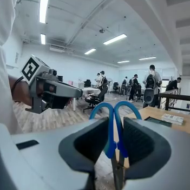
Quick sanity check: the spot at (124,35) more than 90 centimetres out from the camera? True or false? true
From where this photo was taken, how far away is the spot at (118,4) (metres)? About 1.506 metres.
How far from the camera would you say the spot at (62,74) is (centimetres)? The camera is 536.8 centimetres from the spot at (62,74).
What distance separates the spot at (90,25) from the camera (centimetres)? The depth is 289.8 centimetres.
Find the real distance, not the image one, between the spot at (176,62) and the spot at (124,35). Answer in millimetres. 2411 millimetres or so.
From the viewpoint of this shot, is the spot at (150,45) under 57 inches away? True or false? false
